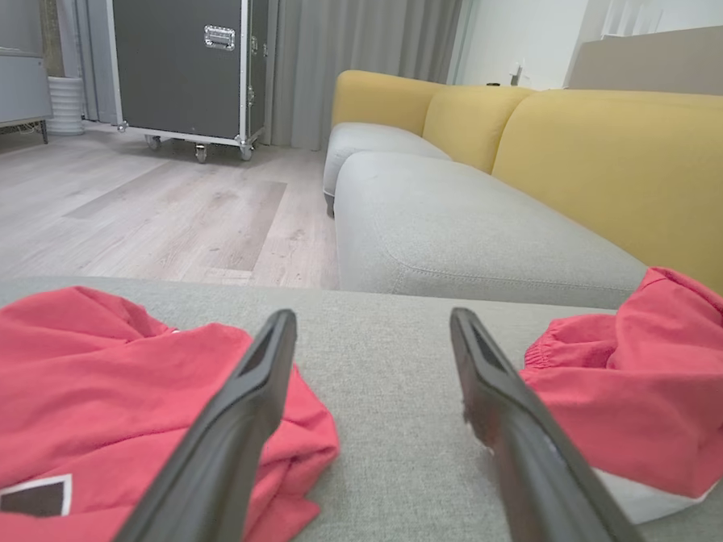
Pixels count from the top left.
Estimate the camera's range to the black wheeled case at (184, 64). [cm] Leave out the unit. 218.1
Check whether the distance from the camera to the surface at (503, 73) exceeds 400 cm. No
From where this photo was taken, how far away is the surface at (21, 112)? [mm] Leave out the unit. 2051
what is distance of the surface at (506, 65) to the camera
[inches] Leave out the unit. 88.9
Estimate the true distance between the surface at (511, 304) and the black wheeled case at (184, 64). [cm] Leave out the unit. 238.2
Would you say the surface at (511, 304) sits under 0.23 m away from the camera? No
